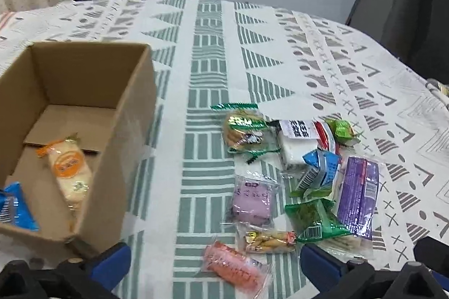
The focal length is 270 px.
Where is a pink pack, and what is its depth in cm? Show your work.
Position in the image: (235, 268)
Edge pixels: (204, 251), (265, 285)
Size in the image = √((265 − 204)² + (285 − 251)²) = 70 px
True size ≈ 5.9 cm
Depth = focal length × true size ÷ size in the image = 270 × 5.9 ÷ 70 = 22.8 cm
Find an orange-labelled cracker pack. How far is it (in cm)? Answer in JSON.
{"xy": [70, 171], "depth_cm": 21.5}
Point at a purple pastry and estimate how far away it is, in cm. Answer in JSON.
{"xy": [253, 200], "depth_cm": 23.7}
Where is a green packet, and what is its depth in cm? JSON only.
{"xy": [314, 220], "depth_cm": 22.5}
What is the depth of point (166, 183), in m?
0.26
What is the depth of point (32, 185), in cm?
23.0
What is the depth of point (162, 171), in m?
0.27
